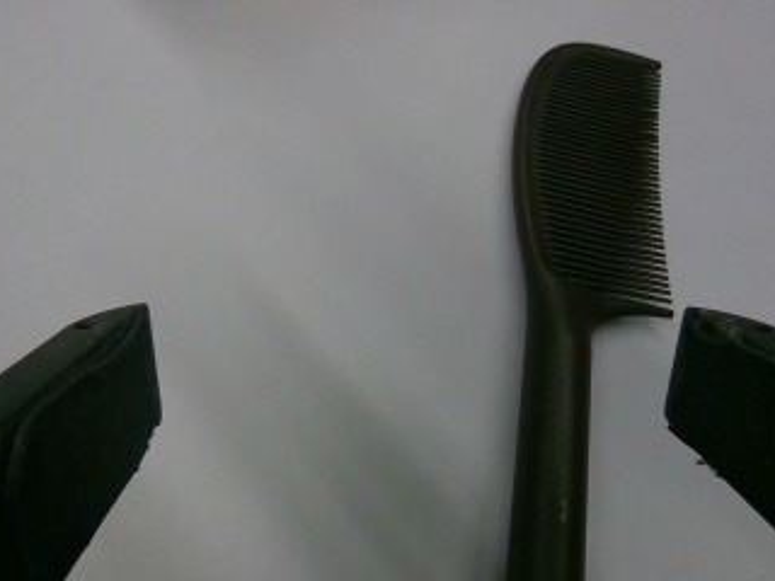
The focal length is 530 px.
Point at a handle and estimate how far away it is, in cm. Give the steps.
Pixel: (550, 463)
Edges: (519, 444), (586, 449)
Size in pixels = sqrt((586 - 519)^2 + (449 - 444)^2) = 67 px
Physical size ≈ 1.8 cm
Depth = focal length * physical size / size in pixels = 530 * 1.8 / 67 = 14.2 cm
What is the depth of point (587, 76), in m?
0.192
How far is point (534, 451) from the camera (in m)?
0.143
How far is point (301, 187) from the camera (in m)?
0.178
